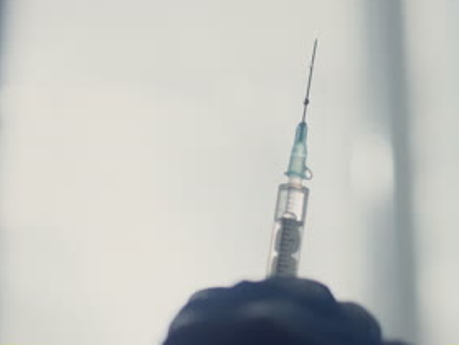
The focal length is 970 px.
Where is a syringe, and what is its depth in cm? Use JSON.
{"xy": [293, 200], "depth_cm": 32.8}
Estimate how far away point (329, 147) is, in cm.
37.2
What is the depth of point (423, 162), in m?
0.375
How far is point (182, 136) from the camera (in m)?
0.370
